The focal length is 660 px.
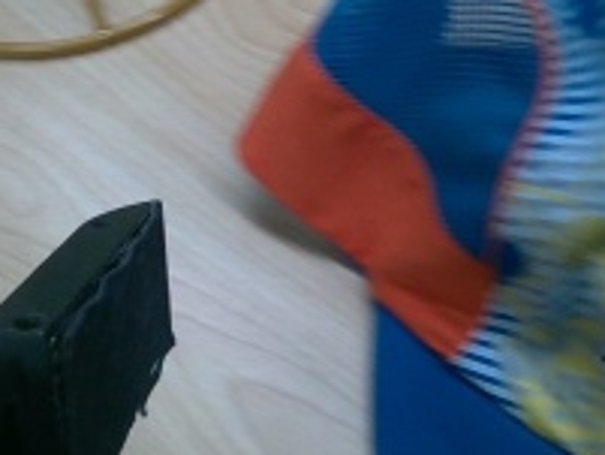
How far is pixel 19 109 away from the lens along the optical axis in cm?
22.0

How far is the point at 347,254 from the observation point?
19.7 cm

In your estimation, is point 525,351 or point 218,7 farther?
point 218,7

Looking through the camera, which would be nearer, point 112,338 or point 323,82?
point 112,338

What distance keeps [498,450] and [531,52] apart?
0.301 ft

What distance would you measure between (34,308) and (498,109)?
113 millimetres

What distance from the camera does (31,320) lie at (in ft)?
0.221

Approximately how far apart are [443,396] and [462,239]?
0.130 feet

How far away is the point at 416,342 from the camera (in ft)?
0.572

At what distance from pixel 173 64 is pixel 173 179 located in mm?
47

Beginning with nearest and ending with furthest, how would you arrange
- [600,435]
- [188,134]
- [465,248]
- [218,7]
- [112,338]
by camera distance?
[112,338]
[600,435]
[465,248]
[188,134]
[218,7]

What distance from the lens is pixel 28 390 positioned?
0.066 meters

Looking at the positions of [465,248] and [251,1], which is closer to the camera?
[465,248]

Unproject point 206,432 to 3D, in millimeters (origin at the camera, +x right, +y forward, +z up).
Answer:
(-25, 174, -53)

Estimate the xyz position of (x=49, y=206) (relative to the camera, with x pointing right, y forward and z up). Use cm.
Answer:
(-7.7, 20.4, 0.7)

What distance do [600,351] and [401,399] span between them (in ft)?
0.174

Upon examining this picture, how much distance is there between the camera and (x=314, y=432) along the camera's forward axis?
17.4 centimetres

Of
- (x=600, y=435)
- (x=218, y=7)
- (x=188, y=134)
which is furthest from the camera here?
(x=218, y=7)

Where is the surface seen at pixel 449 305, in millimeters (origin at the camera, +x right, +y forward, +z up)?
(38, 168, -20)

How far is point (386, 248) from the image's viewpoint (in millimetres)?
178

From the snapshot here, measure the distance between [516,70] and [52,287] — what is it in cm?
11.2

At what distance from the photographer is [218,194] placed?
206 mm

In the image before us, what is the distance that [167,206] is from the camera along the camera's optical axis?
20.4 centimetres
